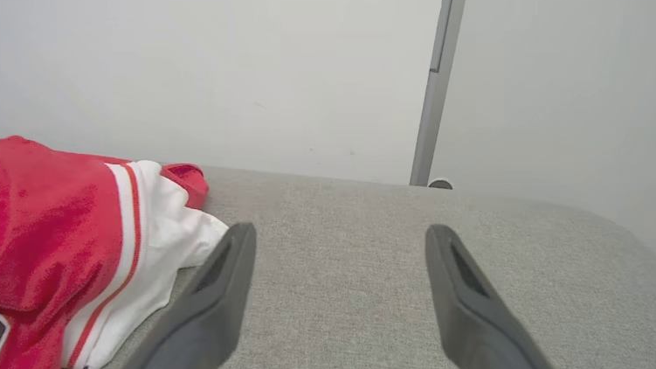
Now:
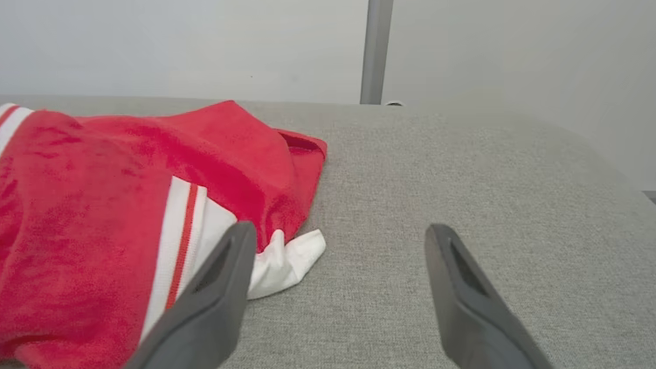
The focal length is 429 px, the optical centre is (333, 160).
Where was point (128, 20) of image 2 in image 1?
[204, 97]
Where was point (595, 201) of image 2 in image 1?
[652, 305]
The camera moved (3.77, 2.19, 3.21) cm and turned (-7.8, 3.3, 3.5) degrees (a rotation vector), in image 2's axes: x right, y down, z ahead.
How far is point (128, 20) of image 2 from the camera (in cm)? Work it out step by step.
In image 1: (204, 97)
Lens distortion: small
Corrected for the turn = (204, 97) rotated by (7.8, -3.3, -3.5) degrees = (167, 43)
Shift in x = 167 - 128 = 39 px
Pixels from centre = 167 - 333 = -166 px
Depth = (focal length * move right - pixels from centre * move ahead) / shift = (429 * 3.77 - (-166) * 3.21) / 39 = (1617.33 - (-532.86)) / 39 = 2150.19 / 39 = 55.1 cm
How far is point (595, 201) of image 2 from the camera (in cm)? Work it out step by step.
In image 1: (652, 305)
Lens distortion: too large to triangulate
Estimated depth ~ 33.1 cm
